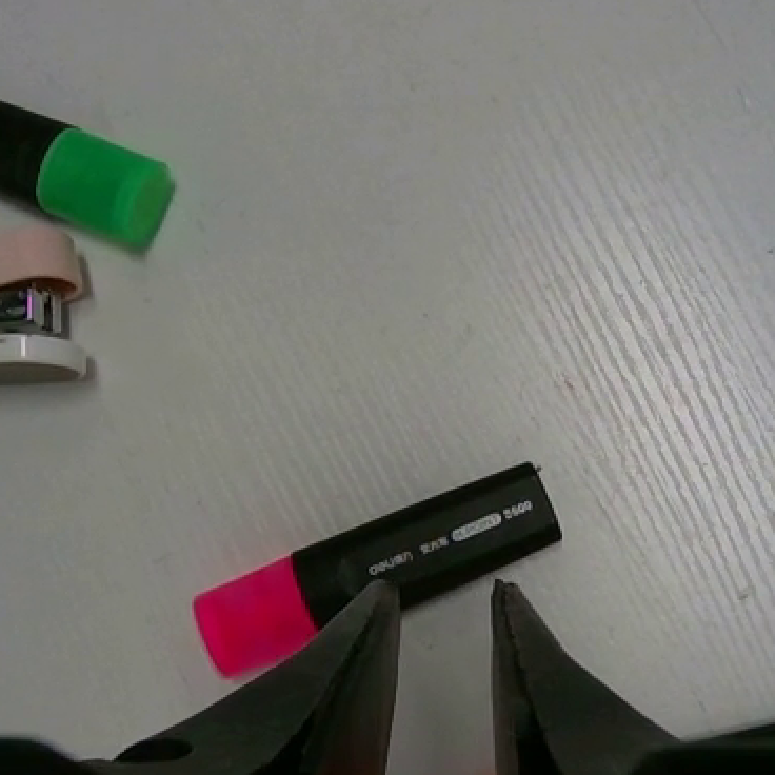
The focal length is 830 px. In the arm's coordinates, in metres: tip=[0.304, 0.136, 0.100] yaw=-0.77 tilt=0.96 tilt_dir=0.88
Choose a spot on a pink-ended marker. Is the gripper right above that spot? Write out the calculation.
Pink-ended marker: at (432, 546)
Going straight down, the gripper lands at: (489, 591)
Offset right in the image ≈ -0.014 m
Offset up in the image ≈ 0.012 m
Image right, in the arm's axes = (cos(yaw), sin(yaw)) = (cos(-0.77), sin(-0.77)) = (0.718, -0.696)
Image up, in the arm's axes = (-sin(yaw), cos(yaw)) = (0.696, 0.718)
Move = offset right × image right + offset up × image up = -0.014 × (0.718, -0.696) + 0.012 × (0.696, 0.718) = (-0.002, 0.018) m
Goal = tip + move = (0.304, 0.136) + (-0.002, 0.018) = (0.302, 0.154) m
Length of the move = √((-0.002)² + 0.018²) = 0.018 m
Lined up (within 0.02 m)? 0.018 < 0.02, so yes
